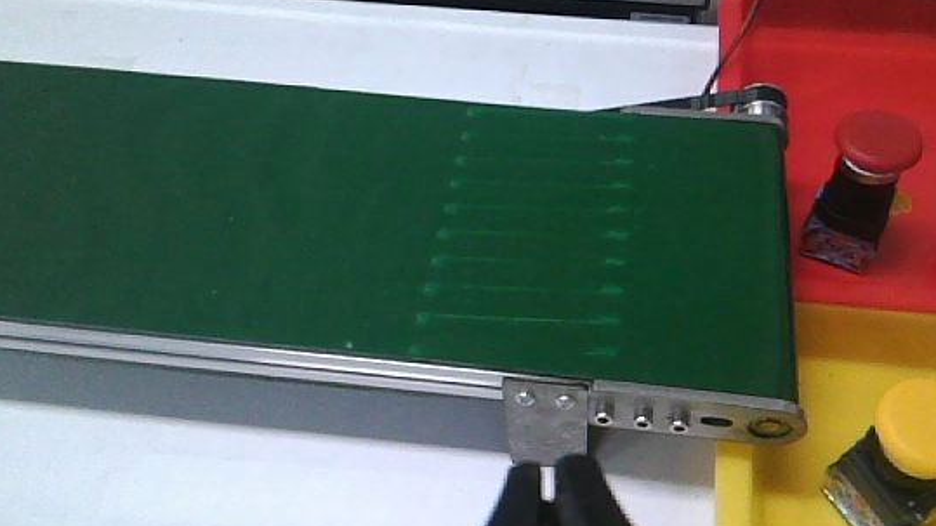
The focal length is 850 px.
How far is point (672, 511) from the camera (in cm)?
36.0
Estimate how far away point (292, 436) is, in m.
0.385
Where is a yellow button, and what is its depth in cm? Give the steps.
Position in the image: (929, 426)
Opposite edges: (931, 381), (931, 478)
Size in the image = 478 - 381 = 97 px
Physical size ≈ 3.5 cm
Distance from the camera = focal length * physical size / size in the image = 850 * 3.5 / 97 = 30.7 cm
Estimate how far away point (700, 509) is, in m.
0.360
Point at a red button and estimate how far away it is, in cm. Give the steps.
Position in the image: (881, 141)
Opposite edges: (837, 142), (921, 142)
Size in the image = 921 - 837 = 84 px
Physical size ≈ 3.5 cm
Distance from the camera = focal length * physical size / size in the image = 850 * 3.5 / 84 = 35.4 cm
